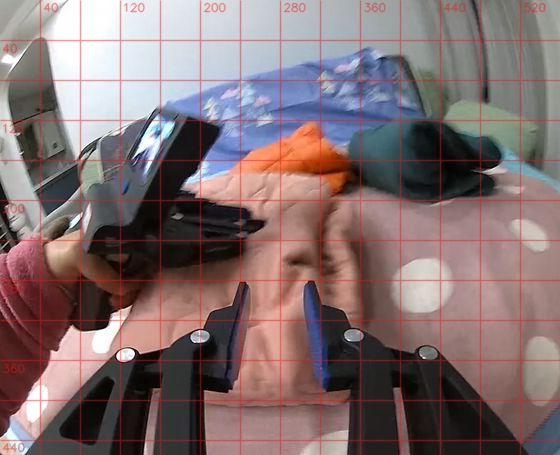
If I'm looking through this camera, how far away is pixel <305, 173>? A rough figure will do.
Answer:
Roughly 0.46 m.
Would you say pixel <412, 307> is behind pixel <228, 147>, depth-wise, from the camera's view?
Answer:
no
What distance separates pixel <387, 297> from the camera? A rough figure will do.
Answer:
0.24 m, roughly.
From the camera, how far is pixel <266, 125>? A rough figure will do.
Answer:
The camera is 1.16 m from pixel <266, 125>.
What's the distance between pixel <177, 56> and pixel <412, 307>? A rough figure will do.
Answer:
approx 1.66 m
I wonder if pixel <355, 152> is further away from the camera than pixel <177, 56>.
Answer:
no
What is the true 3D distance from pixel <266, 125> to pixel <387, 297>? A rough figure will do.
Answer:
The distance is about 1.10 m.
